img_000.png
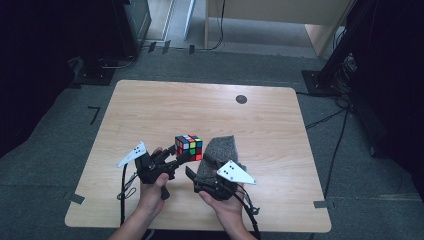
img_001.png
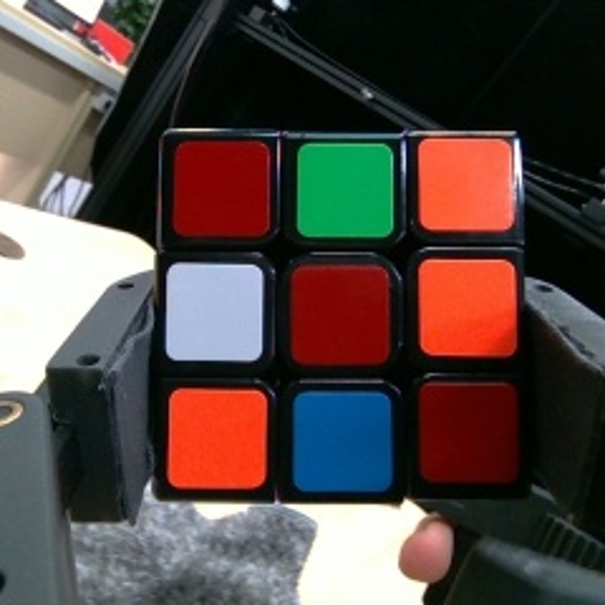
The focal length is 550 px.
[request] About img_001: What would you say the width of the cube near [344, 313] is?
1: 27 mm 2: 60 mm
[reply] 2
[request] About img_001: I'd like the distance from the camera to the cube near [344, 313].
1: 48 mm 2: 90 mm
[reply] 2
